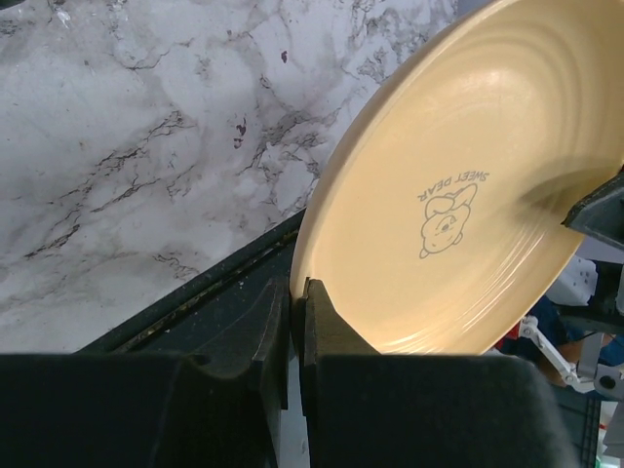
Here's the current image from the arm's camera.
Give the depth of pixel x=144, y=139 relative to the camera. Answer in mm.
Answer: 240
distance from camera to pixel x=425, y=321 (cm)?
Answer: 21.8
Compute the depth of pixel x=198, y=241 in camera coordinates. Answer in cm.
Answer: 28.9
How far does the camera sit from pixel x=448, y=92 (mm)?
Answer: 140
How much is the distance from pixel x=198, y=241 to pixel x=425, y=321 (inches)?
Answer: 6.8
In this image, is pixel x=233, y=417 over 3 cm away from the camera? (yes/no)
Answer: yes
